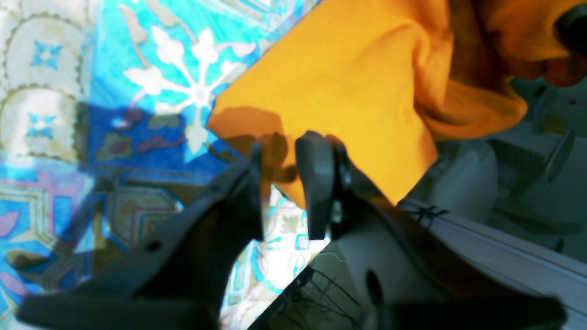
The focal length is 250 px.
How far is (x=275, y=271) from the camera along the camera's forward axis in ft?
0.63

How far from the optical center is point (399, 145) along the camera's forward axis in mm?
200

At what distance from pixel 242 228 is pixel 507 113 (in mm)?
250

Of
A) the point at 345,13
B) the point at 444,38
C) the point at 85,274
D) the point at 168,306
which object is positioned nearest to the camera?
the point at 168,306

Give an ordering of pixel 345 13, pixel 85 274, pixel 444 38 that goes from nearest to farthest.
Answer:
pixel 85 274 < pixel 345 13 < pixel 444 38

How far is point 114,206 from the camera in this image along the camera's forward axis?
124 mm

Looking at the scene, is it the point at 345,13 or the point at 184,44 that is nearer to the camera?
the point at 184,44

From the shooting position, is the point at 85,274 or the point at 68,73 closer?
the point at 68,73

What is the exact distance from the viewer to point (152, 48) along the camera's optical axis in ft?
0.38

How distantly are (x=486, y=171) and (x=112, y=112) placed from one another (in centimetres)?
128.6

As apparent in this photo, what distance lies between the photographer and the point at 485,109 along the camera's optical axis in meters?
0.22

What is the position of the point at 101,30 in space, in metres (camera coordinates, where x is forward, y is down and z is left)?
(0.106, -0.059, 0.085)

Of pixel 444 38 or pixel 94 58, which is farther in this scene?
pixel 444 38

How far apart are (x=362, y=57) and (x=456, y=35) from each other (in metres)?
0.10

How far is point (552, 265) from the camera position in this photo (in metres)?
0.19

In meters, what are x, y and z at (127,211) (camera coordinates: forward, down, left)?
(0.128, 0.023, 0.088)

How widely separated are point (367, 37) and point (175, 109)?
0.436ft

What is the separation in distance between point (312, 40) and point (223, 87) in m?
0.06

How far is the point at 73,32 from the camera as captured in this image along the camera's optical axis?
0.10 meters

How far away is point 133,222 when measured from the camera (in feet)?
0.43

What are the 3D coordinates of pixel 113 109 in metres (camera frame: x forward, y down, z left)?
(0.114, -0.027, 0.086)

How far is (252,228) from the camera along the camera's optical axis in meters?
0.10

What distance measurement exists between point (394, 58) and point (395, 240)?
16.4 cm
